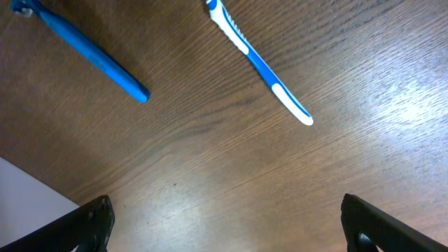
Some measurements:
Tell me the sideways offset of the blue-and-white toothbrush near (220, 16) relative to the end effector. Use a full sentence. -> Compared with the fingertips, the blue-and-white toothbrush near (220, 16) sits off to the side by 0.2 cm left.
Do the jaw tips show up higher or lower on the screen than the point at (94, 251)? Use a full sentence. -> In the picture, the jaw tips appear higher than the point at (94, 251).
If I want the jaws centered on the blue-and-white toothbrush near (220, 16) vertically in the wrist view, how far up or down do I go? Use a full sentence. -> In the wrist view, the vertical jog that puts the tool tip in line with the blue-and-white toothbrush near (220, 16) is 7.5 cm up.
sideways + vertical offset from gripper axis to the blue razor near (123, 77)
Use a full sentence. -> The sideways and vertical offset from the gripper's axis to the blue razor near (123, 77) is 8.0 cm left and 3.0 cm up.
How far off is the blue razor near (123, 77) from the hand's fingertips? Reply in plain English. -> Distance from the fingertips to the blue razor near (123, 77): 14.0 cm.
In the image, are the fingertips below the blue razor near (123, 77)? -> Yes.
